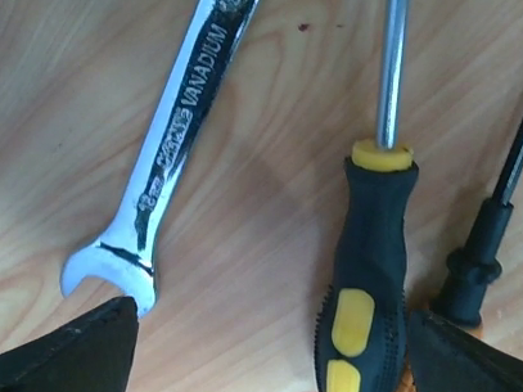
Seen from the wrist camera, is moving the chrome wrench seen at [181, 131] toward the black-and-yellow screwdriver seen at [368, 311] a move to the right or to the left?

right

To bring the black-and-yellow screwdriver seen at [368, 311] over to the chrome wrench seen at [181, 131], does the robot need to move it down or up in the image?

up

